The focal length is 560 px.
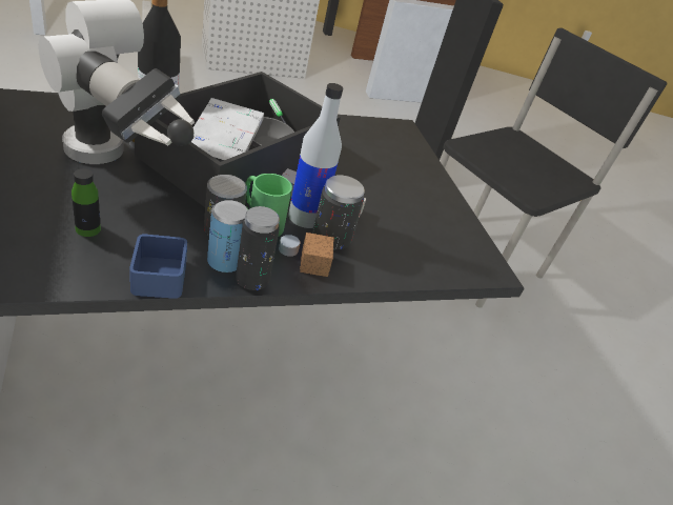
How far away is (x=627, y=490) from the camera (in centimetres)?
161.1

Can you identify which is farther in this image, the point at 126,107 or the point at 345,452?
the point at 345,452

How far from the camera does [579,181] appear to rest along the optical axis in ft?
6.496

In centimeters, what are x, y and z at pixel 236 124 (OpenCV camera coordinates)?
(-22.3, -28.4, 125.3)

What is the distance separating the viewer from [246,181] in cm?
113.9

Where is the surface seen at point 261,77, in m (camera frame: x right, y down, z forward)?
(-0.190, -0.442, 1.424)

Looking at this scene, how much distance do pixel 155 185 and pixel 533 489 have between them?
1.269m

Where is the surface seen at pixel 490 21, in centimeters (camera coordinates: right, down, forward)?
(57.3, -85.8, 209.8)

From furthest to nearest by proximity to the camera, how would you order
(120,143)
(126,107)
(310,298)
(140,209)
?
1. (120,143)
2. (140,209)
3. (310,298)
4. (126,107)

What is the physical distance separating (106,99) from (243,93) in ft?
1.676

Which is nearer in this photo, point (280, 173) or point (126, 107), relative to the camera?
point (126, 107)

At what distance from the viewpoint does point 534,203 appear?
179.7cm

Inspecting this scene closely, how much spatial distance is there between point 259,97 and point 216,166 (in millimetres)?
444

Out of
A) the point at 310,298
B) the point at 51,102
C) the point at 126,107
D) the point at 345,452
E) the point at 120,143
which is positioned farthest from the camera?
the point at 345,452

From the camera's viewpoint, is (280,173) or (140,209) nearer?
(140,209)

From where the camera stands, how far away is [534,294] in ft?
7.206

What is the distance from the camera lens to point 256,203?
108.8cm

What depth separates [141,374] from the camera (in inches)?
61.42

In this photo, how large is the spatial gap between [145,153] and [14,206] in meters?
0.283

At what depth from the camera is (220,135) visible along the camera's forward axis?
48.14 inches

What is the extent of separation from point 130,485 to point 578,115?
1810 millimetres

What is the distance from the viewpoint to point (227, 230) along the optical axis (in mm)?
966

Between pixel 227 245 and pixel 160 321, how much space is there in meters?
0.830
